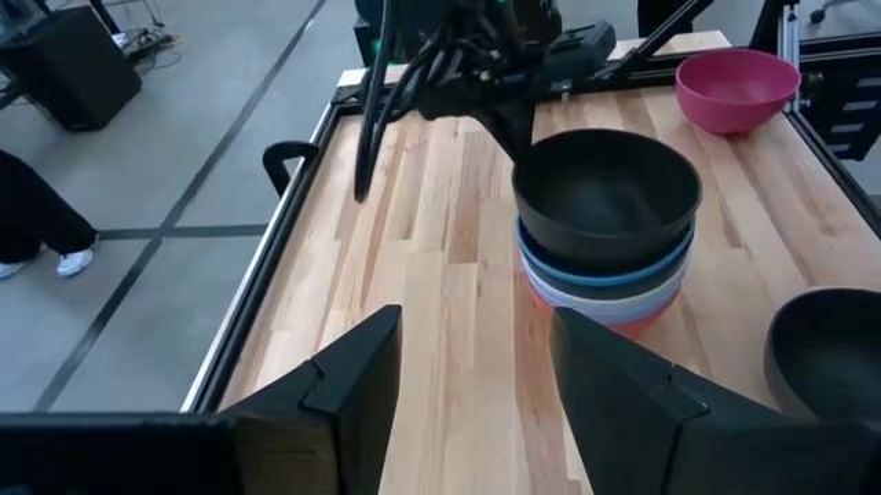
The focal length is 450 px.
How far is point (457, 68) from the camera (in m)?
0.293
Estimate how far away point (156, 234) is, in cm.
210.0
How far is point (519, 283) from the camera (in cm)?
53.3
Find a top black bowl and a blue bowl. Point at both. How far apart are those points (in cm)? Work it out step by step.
Top black bowl: at (607, 184), depth ≈ 41.4 cm
Blue bowl: at (530, 248), depth ≈ 39.3 cm
Offset in the image plane ≈ 9.6 cm
Depth offset = 41.4 − 39.3 = 2.1 cm
Straight-line distance = √(offset in the image plane² + depth offset²) = √(9.6² + 2.1²) = 9.8 cm
